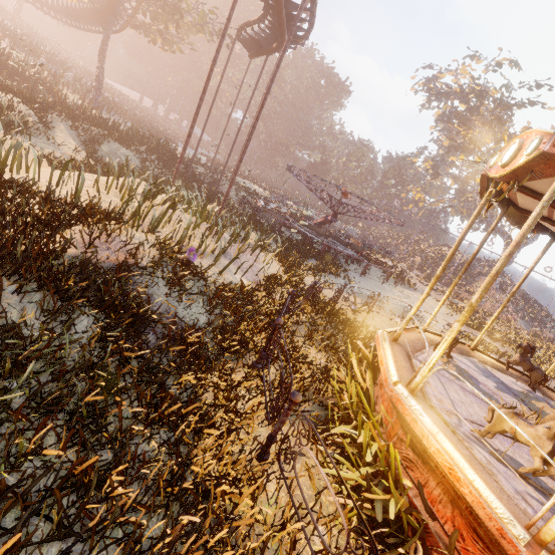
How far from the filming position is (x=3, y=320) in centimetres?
369

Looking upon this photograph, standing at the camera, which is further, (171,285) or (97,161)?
(97,161)

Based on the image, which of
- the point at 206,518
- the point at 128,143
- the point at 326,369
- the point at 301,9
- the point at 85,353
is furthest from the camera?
the point at 128,143

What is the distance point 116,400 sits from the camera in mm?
3949

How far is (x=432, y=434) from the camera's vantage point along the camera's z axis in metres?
3.74

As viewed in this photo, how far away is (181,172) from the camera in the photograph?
72.3 ft

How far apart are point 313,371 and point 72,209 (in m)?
6.05

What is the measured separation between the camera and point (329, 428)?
5.46 m

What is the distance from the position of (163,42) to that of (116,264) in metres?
33.8

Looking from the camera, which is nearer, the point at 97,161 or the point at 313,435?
the point at 313,435

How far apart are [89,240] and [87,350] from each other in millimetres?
2743

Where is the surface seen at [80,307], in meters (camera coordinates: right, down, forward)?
(-2.79, 0.44, 4.59)

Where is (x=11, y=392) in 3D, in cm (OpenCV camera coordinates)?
(-244, 107, 295)

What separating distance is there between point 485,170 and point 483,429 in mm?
4041

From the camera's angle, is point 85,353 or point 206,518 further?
point 85,353

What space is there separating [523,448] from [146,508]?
521cm

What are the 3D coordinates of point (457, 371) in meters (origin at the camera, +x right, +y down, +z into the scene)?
(3.76, 1.98, 6.62)

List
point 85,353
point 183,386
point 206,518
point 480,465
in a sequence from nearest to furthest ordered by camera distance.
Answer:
point 206,518 < point 480,465 < point 85,353 < point 183,386

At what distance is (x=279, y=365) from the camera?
22.7ft

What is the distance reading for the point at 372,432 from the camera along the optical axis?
4.39 metres

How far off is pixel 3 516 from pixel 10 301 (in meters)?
2.63

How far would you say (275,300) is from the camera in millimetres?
9135

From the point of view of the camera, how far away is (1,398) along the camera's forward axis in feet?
9.06
